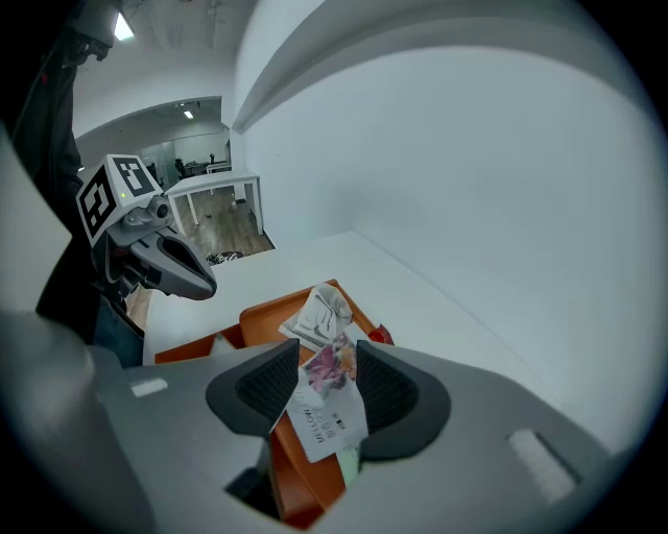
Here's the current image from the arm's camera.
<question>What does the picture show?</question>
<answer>A gripper's dark jaws are at a printed packet above an orange container on a white table, with another gripper device bearing black-and-white markers at the left.</answer>
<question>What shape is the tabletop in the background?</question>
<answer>The tabletop in the background is rectangular.</answer>
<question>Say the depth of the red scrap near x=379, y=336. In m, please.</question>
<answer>0.166 metres</answer>
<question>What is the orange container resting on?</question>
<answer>A white table</answer>
